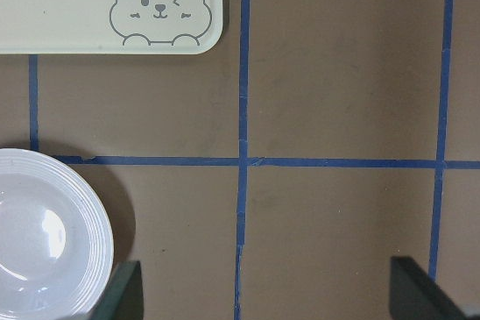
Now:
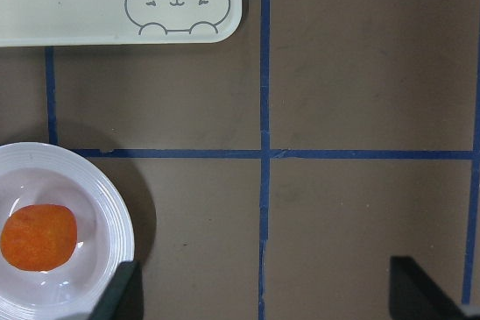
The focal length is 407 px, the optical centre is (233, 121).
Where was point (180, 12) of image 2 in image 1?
[163, 25]
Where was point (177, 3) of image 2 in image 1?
[160, 15]
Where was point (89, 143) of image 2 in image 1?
[70, 150]
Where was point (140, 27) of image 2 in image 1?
[124, 38]
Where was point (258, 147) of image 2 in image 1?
[236, 155]
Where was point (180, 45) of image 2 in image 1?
[162, 56]
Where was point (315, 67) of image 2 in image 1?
[291, 80]
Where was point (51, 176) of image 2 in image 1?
[31, 182]
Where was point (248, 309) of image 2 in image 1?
[224, 313]
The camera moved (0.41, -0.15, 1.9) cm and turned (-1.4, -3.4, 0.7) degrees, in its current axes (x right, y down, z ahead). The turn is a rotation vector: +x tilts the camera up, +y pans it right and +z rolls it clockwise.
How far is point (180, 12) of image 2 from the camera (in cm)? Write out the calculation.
In image 1: (163, 25)
Lens distortion: small
With the camera's turn undone = (163, 25) rotated by (1.4, 3.4, -0.7) degrees = (186, 16)
Disparity in x = 186 − 180 = 6 px, too small to triangulate
Depth by eye ≈ 44.9 cm
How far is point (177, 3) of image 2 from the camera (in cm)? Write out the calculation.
In image 1: (160, 15)
Lens distortion: small
With the camera's turn undone = (160, 15) rotated by (1.4, 3.4, -0.7) degrees = (183, 6)
Disparity in x = 183 − 177 = 6 px, too small to triangulate
Depth by eye ≈ 44.8 cm
